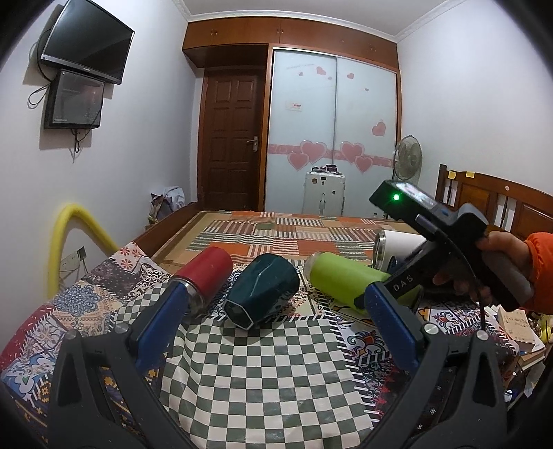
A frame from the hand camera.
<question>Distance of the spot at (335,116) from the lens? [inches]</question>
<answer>78 inches</answer>
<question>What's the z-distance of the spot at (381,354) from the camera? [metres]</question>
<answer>0.18 metres</answer>
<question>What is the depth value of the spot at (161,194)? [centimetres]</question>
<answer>188 centimetres</answer>
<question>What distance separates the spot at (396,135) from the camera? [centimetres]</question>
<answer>201 centimetres</answer>
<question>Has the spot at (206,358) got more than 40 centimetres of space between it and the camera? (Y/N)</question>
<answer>N</answer>
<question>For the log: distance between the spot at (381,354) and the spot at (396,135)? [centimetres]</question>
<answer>250 centimetres</answer>
